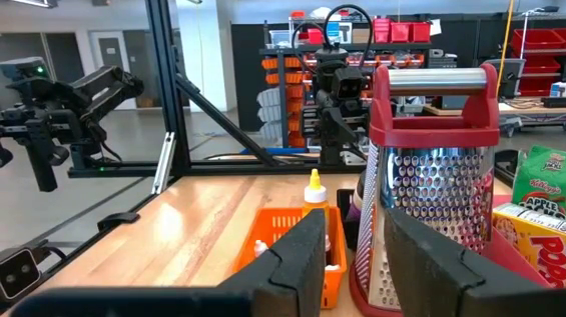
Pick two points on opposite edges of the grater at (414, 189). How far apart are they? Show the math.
True size ≈ 11.8 cm
Opposite edges: (365, 183), (491, 199)
Size in the image = sqrt((491 - 365)^2 + (199 - 183)^2) = 127 px
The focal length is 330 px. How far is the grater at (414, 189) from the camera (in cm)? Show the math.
Depth = focal length * true size / size in the image = 330 * 11.8 / 127 = 30.7 cm
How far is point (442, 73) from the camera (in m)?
0.30
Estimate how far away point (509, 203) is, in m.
0.40
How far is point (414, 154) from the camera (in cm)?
28.7
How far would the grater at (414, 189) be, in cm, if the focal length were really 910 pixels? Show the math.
Depth = focal length * true size / size in the image = 910 * 11.8 / 127 = 84.6 cm
